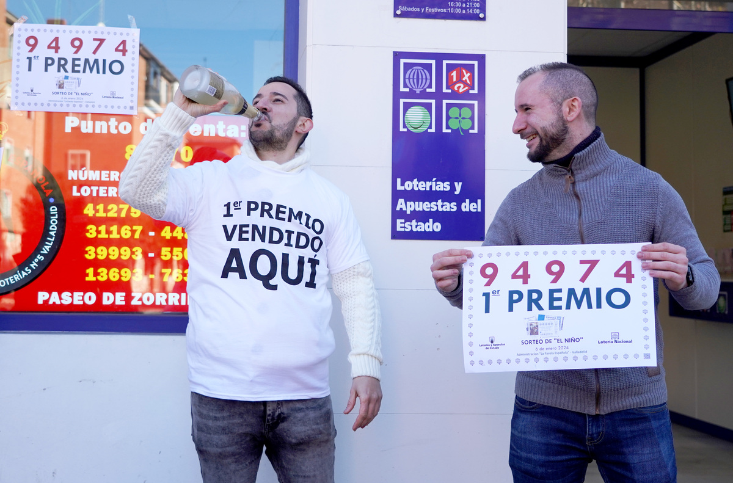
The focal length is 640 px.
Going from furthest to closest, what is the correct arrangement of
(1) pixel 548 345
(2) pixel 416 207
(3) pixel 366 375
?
(2) pixel 416 207 → (3) pixel 366 375 → (1) pixel 548 345

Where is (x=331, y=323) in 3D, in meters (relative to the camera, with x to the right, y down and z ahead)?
(-0.16, 0.38, 2.96)

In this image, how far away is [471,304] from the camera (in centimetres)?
193

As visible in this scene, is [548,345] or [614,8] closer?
[548,345]

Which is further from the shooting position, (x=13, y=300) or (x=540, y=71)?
(x=13, y=300)

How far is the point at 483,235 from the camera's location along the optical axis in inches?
120

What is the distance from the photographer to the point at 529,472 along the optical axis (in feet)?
6.27

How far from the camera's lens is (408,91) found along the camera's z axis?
3.04m

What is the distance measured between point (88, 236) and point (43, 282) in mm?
303

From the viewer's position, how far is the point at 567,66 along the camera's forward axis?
212 cm

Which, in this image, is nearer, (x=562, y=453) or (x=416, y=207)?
(x=562, y=453)

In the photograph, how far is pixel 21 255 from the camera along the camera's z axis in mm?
3047

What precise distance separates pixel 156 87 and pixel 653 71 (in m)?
5.20

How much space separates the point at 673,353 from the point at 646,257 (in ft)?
15.9

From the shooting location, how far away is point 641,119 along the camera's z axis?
21.5 ft

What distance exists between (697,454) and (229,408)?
4178 millimetres

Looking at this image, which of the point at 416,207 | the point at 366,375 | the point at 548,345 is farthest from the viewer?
the point at 416,207

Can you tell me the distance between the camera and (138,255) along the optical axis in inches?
121

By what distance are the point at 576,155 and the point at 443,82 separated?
1218 mm

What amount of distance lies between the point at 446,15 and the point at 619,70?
421cm

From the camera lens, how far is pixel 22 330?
117 inches

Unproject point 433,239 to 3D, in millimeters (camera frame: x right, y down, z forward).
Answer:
(315, -12, 3020)

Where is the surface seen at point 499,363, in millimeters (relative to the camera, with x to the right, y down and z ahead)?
(394, 360, 1890)
